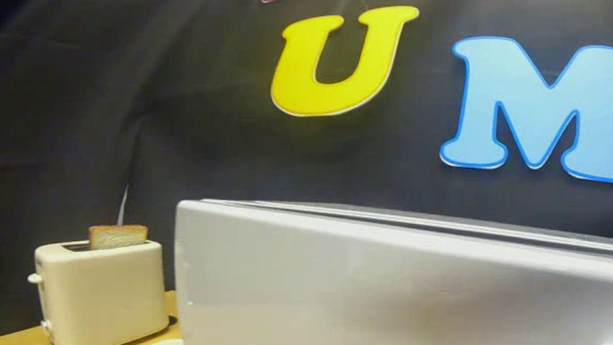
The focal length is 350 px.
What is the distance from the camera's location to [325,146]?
0.647m

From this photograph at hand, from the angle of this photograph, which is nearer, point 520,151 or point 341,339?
point 341,339

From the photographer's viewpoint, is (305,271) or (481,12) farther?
(481,12)

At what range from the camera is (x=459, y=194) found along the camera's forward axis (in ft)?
1.638

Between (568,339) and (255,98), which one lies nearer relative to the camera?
(568,339)

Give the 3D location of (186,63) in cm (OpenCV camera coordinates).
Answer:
(-37.3, -37.6, 95.1)

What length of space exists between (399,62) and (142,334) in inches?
26.62

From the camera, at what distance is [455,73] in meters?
0.553

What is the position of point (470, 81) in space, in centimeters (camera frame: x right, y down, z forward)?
(25.0, -18.6, 53.2)

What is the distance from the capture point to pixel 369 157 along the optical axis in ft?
1.953

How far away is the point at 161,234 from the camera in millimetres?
844

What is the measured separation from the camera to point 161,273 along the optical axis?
543 mm

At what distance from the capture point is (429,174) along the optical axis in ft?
1.748

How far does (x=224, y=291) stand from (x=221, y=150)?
0.615 meters

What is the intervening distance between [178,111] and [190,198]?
278 millimetres

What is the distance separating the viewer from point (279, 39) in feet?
2.614

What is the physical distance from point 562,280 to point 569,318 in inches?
0.65

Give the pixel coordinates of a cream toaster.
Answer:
[99, 295]
